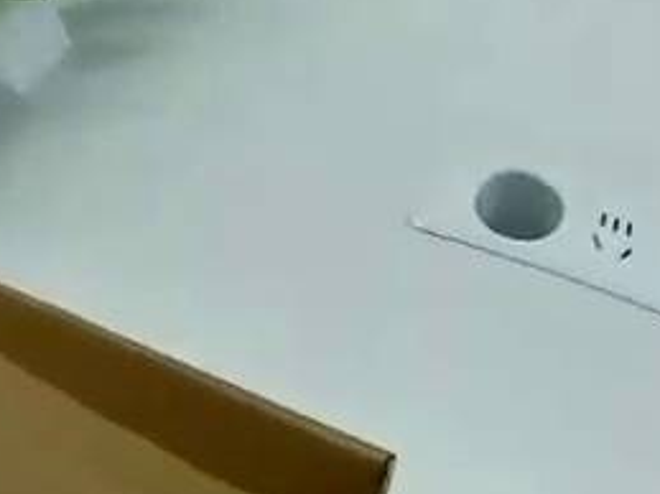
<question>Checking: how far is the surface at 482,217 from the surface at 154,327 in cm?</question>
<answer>15.4 cm or so.</answer>
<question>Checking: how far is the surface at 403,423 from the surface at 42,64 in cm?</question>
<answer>45.9 cm or so.</answer>
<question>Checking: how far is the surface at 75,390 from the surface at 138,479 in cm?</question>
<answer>5.1 cm or so.</answer>
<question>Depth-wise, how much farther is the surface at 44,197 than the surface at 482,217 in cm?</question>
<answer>The surface at 44,197 is 8.2 cm farther back.</answer>
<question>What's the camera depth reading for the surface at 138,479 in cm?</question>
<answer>Somewhere near 16.4 cm.</answer>
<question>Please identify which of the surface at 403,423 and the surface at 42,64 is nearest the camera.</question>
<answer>The surface at 403,423 sits closer.</answer>
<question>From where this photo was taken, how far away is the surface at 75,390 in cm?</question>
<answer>Around 19.1 cm.</answer>
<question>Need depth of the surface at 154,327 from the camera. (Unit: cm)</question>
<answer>Depth: 22.9 cm.</answer>
